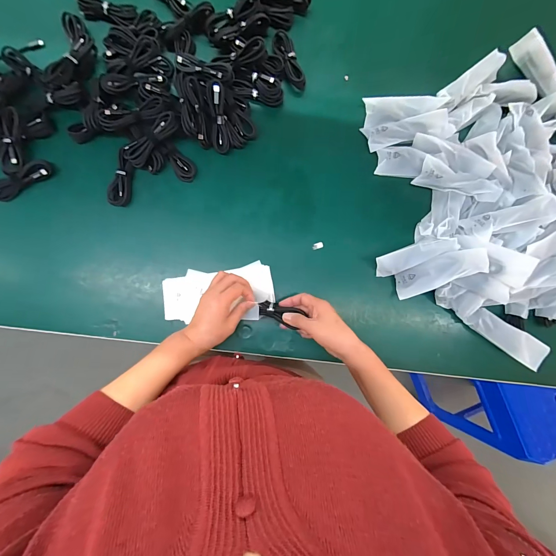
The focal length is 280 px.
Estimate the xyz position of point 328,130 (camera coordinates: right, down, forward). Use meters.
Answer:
(0.100, -0.292, 0.560)

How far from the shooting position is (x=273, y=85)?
517mm

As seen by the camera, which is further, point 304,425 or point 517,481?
point 517,481

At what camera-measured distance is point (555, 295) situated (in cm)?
52.4

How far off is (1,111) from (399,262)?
73.8 centimetres

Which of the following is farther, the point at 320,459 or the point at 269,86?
the point at 269,86

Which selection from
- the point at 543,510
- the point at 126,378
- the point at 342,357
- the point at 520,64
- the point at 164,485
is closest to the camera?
the point at 164,485

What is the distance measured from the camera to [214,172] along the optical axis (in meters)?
0.544

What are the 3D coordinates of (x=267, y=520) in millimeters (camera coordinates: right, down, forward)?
(-6, 137, 160)

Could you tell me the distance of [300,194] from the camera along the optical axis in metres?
0.548

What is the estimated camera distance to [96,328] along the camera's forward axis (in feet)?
1.649

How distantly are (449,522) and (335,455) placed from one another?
7.4cm

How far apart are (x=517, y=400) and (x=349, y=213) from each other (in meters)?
0.709

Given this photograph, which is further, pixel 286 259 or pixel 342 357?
pixel 286 259

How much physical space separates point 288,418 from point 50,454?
23.6 centimetres

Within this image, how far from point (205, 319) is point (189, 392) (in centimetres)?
18.4

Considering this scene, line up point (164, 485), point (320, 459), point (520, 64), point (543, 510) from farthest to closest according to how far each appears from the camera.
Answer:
point (543, 510)
point (520, 64)
point (320, 459)
point (164, 485)

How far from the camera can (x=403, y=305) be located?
543 mm

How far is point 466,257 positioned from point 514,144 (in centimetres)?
25.9

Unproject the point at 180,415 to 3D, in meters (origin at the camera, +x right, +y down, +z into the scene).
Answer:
(-0.073, 0.103, 0.210)

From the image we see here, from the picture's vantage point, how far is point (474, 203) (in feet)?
1.754

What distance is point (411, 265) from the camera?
0.513 meters

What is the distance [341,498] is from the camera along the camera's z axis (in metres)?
0.173
